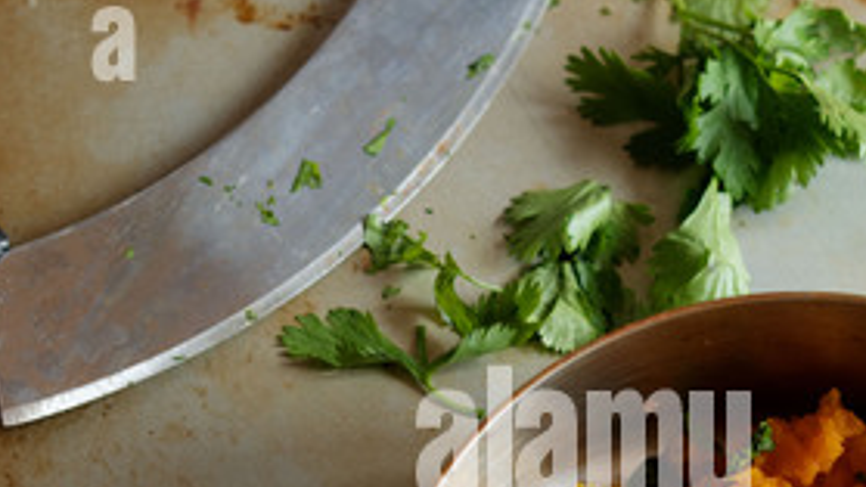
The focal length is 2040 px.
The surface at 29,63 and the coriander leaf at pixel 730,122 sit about 201 mm from each other.
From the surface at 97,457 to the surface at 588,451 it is 131 mm.
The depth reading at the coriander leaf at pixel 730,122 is 536 mm.
